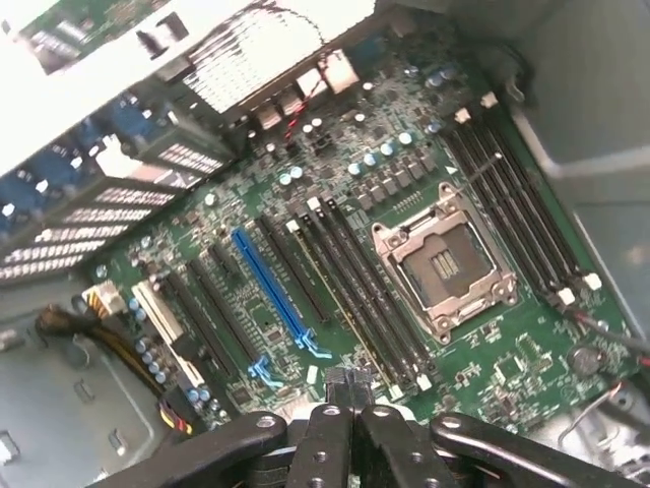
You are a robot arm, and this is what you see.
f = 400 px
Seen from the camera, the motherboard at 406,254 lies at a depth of 0.286 meters.
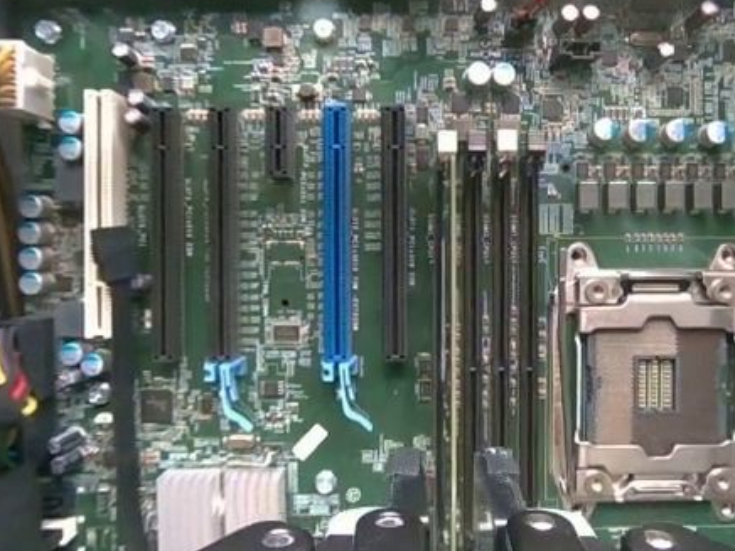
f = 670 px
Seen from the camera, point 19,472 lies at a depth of 0.222 meters.
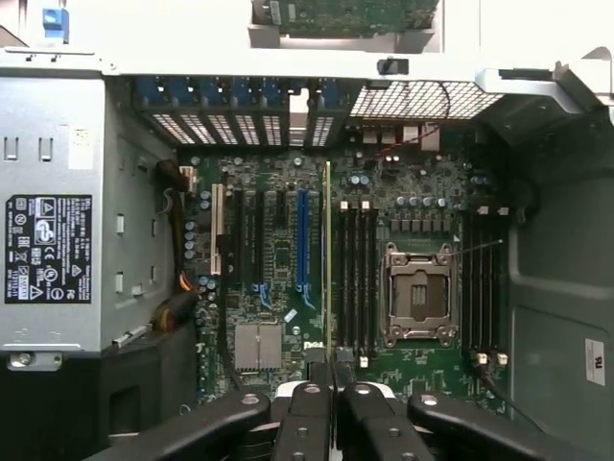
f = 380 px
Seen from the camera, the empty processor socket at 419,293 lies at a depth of 0.372 meters.
